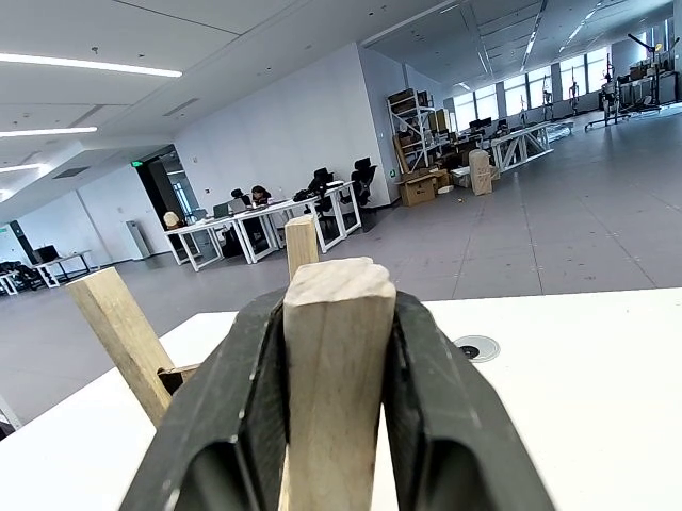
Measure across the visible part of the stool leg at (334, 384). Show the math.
Physical size ≈ 2.2 cm
Opposite edges: (288, 384), (382, 384)
Apparent size = 382 - 288 = 94 px
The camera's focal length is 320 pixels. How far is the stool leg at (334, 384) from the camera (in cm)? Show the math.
Depth = focal length × physical size / apparent size = 320 × 2.2 / 94 = 7.5 cm
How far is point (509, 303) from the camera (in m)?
0.48
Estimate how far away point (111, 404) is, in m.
0.55
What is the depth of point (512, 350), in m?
0.39
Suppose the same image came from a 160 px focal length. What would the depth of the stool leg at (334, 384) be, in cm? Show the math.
Depth = focal length × physical size / apparent size = 160 × 2.2 / 94 = 3.7 cm
